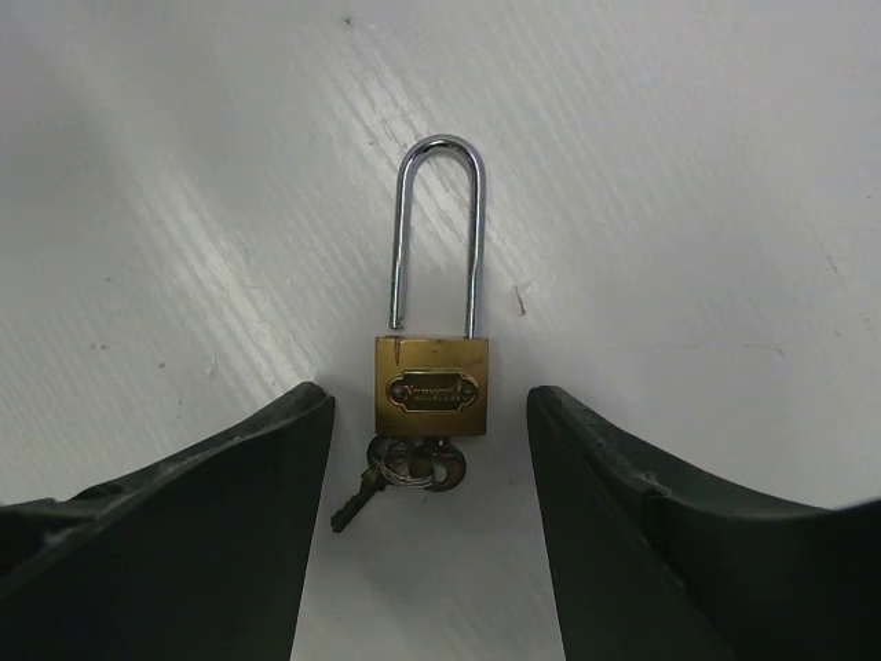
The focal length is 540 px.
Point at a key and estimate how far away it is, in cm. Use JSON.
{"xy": [375, 482], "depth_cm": 15.1}
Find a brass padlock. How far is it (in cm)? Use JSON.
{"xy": [432, 379], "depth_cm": 14.1}
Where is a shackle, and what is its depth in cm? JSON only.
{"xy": [430, 145], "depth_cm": 14.6}
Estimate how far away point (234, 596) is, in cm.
7.9
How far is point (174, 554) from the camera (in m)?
0.062
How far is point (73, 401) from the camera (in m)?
0.151
